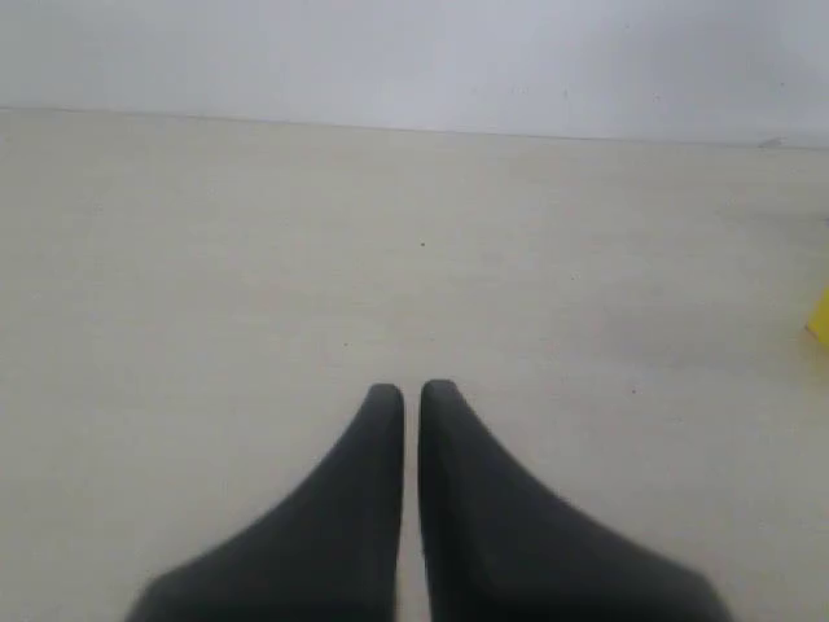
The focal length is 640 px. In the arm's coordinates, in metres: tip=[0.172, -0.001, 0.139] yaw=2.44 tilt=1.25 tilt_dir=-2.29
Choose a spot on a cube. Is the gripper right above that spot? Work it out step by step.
Cube: pixel (819, 315)
Spot straight below the gripper: below the picture
Offset right in the picture ≈ 0.277 m
Offset up in the picture ≈ 0.242 m
Picture right, in the arm's axes = (cos(yaw), sin(yaw)) = (cos(2.44), sin(2.44)) = (-0.764, 0.645)
Picture up, in the arm's axes = (-sin(yaw), cos(yaw)) = (-0.645, -0.764)
Move = offset right * picture right + offset up * picture up = 0.277 * (-0.764, 0.645) + 0.242 * (-0.645, -0.764) = (-0.368, -0.006) m
Goal = tip + move = (0.172, -0.001) + (-0.368, -0.006) = (-0.196, -0.007) m
Length of the move = sqrt((-0.368)^2 + (-0.006)^2) = 0.368 m
Lined up (within 0.02 m)? 0.368 >= 0.02, so no
